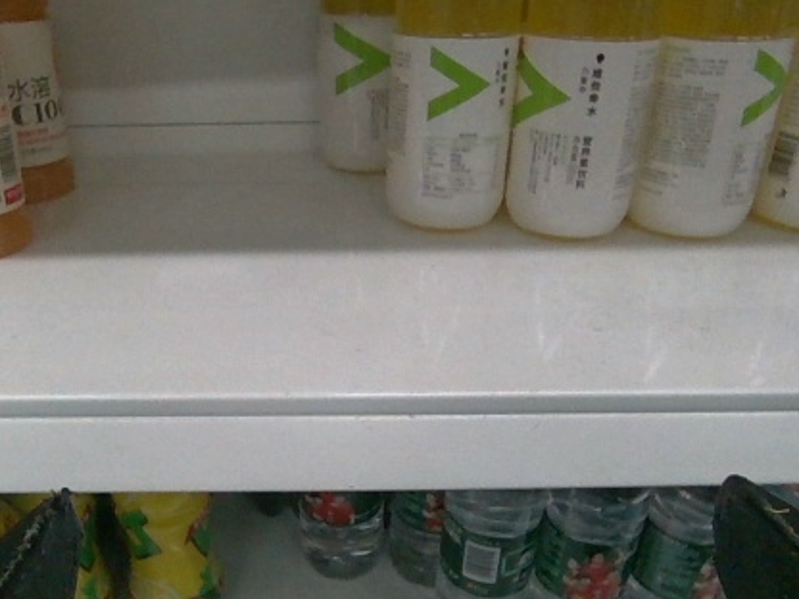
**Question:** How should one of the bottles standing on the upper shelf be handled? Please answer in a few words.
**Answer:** Grip gently and keep it upright

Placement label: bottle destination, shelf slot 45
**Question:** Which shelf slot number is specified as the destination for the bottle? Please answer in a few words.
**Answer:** Shelf slot 45

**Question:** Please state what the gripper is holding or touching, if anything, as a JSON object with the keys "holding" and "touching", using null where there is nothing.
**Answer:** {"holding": null, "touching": null}

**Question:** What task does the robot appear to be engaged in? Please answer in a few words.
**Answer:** Picking or restocking bottled drinks

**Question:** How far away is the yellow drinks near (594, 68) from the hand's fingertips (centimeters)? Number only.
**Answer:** 32.9

